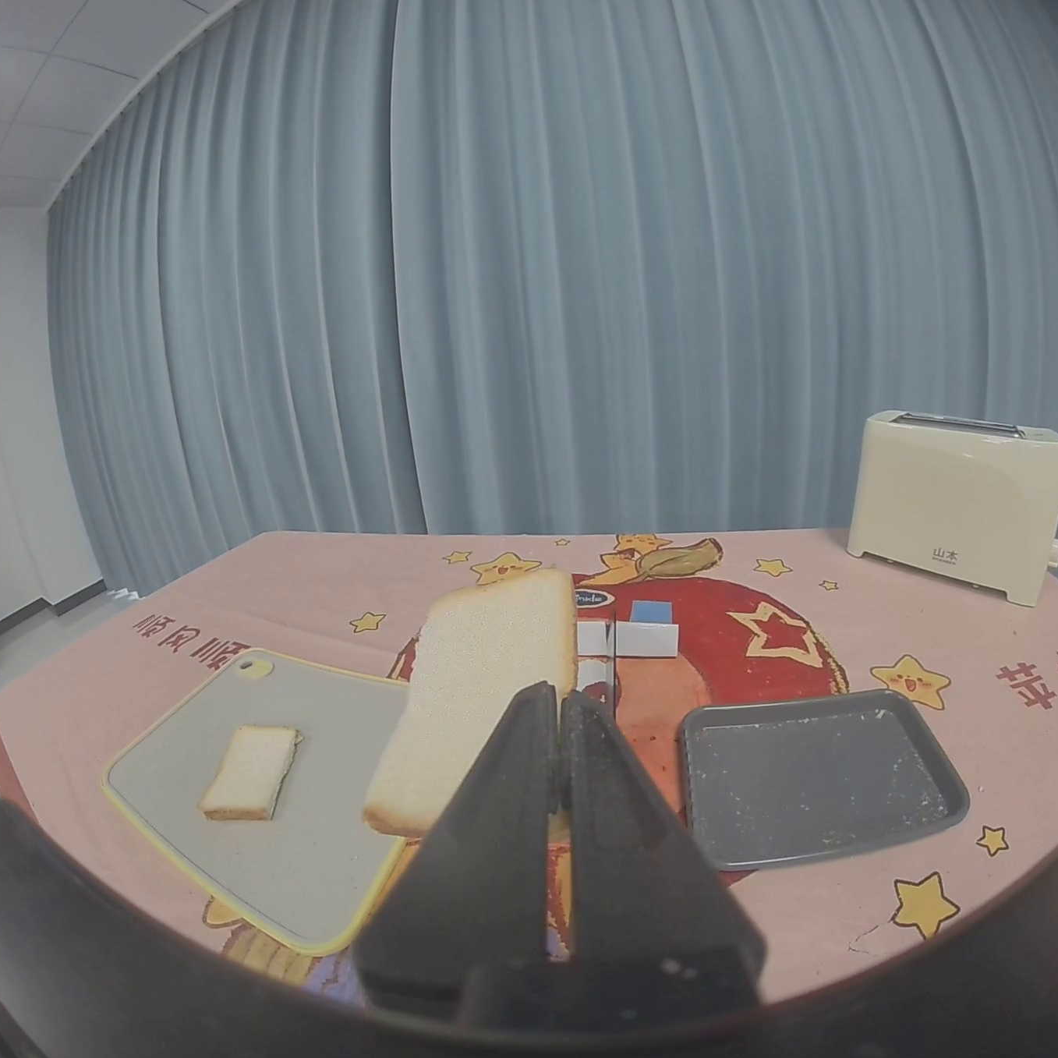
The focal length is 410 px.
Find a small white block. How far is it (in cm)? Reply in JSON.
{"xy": [633, 638], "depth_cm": 30.8}
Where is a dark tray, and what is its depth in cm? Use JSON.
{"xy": [799, 780], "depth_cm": 17.7}
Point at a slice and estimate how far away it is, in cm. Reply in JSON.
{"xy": [487, 642], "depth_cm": 11.0}
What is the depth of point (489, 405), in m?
1.028
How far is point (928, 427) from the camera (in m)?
0.320
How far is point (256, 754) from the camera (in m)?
0.202
